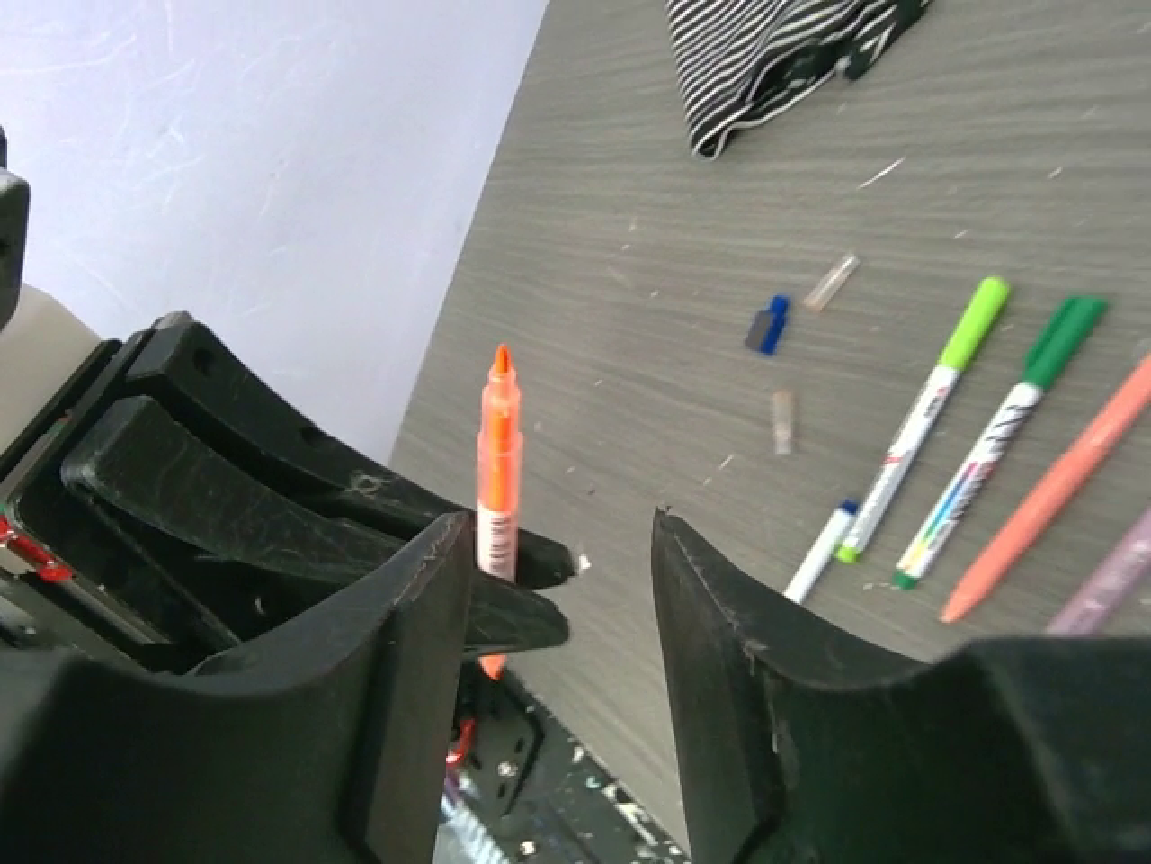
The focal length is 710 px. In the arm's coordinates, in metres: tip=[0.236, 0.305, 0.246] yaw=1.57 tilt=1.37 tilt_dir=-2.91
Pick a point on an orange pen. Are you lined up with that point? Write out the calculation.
Orange pen: at (1121, 413)
Where the gripper would land if lowered straight down: (969, 627)
Offset right in the picture ≈ 0.073 m
Offset up in the picture ≈ 0.070 m
Picture right, in the arm's axes = (cos(yaw), sin(yaw)) = (cos(1.57), sin(1.57)) = (0.001, 1.000)
Picture up, in the arm's axes = (-sin(yaw), cos(yaw)) = (-1.000, 0.001)
Move = offset right * picture right + offset up * picture up = 0.073 * (0.001, 1.000) + 0.070 * (-1.000, 0.001) = (-0.070, 0.073) m
Target = tip + move = (0.236, 0.305) + (-0.070, 0.073) = (0.166, 0.378) m
Distance to move = sqrt((-0.070)^2 + 0.073^2) = 0.101 m
Lined up (within 0.02 m)? 0.101 >= 0.02, so no
